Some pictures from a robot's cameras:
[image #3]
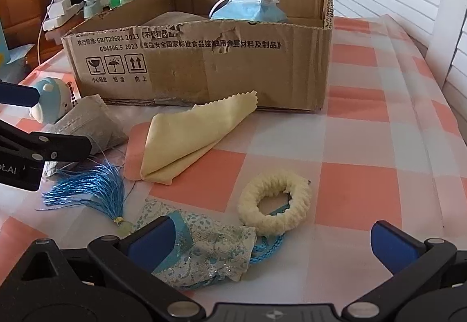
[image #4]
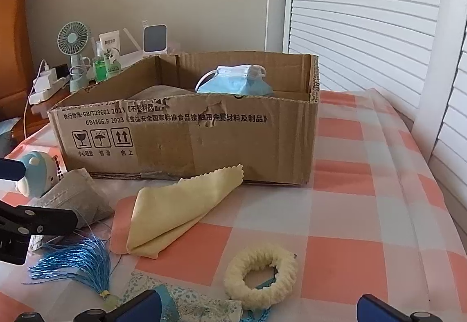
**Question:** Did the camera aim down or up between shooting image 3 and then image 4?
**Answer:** Up

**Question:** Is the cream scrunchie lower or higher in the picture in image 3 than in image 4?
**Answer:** Higher

